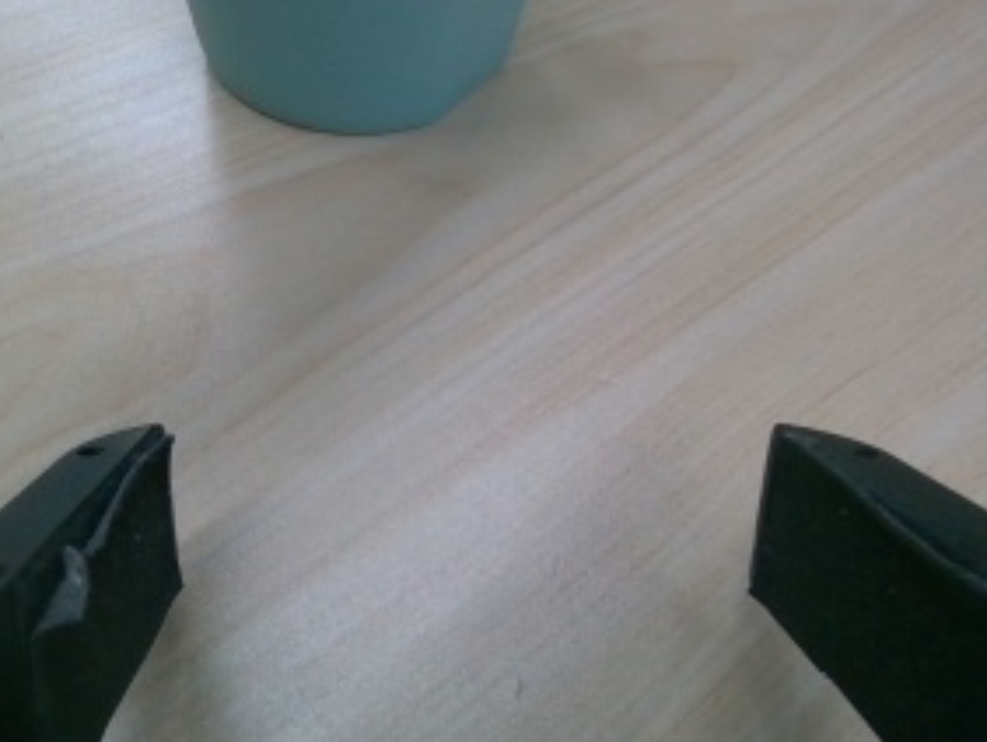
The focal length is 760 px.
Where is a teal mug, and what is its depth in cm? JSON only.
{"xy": [348, 64], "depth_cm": 14.7}
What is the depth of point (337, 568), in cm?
11.4
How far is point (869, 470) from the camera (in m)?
0.079
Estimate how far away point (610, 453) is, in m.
0.126
